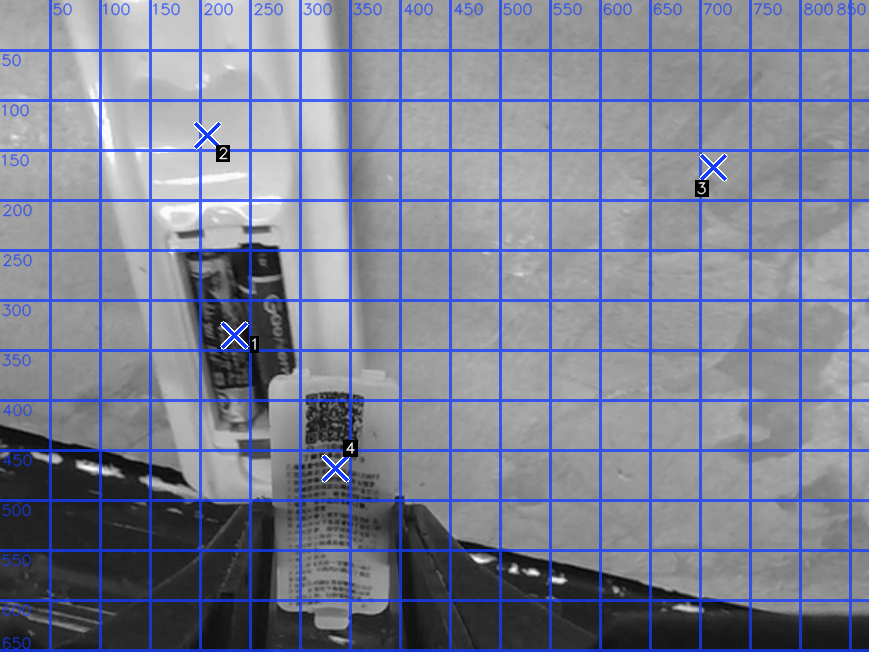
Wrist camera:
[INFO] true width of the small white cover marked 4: 24mm
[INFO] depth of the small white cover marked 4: 140mm
